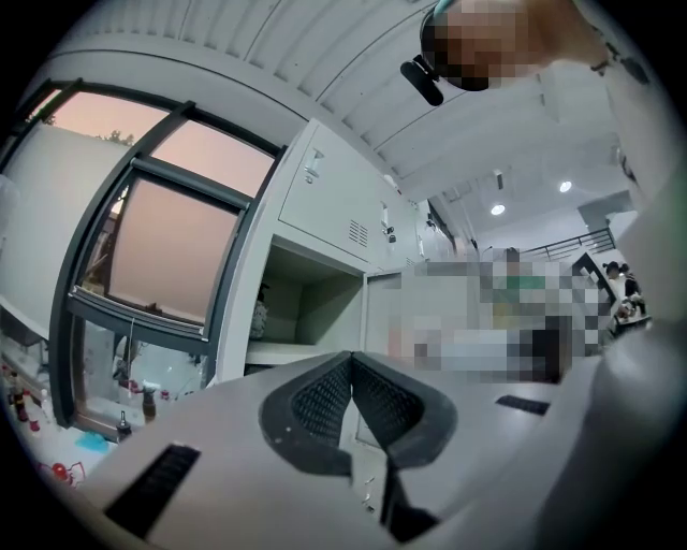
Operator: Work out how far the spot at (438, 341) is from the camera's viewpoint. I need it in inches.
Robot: 10.7 in
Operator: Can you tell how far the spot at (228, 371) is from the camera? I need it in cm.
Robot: 17.8 cm
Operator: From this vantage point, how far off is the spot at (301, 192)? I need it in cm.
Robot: 32.8 cm
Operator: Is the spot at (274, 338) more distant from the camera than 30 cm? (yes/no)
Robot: Yes
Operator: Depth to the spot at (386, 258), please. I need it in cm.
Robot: 49.6 cm
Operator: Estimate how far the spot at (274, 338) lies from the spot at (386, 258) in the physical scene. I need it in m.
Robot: 0.523 m
